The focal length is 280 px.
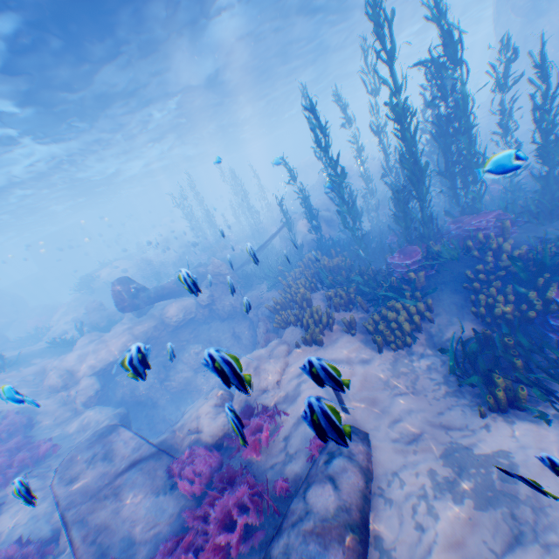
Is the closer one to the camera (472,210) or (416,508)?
(416,508)

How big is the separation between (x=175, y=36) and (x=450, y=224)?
49.2ft

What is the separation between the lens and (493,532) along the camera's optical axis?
12.2 ft

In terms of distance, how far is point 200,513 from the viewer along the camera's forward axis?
191 inches

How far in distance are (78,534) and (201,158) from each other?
5220cm

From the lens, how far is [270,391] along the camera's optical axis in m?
7.48

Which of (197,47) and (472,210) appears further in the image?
(197,47)

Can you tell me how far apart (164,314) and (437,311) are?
44.1 ft

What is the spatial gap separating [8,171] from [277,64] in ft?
71.1

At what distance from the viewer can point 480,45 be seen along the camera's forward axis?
48.4 m

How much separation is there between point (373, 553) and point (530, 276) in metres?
6.79

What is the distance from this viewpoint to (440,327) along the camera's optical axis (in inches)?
286

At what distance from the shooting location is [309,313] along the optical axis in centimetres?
908

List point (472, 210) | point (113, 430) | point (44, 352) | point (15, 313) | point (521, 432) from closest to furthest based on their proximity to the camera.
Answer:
point (521, 432) < point (113, 430) < point (472, 210) < point (44, 352) < point (15, 313)

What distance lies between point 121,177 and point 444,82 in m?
39.1

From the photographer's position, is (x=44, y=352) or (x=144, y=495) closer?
(x=144, y=495)

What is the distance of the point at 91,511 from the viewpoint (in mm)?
5789

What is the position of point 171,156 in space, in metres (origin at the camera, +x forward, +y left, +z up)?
(38.16, 14.73, 16.75)

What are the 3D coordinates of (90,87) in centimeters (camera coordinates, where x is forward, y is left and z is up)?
(1453, 983, 997)

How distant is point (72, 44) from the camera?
11180 millimetres

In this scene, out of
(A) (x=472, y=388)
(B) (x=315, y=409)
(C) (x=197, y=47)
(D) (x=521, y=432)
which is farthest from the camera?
(C) (x=197, y=47)

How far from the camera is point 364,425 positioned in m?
5.73

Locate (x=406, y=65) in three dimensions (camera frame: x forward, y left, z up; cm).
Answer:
(4553, -2070, 3479)
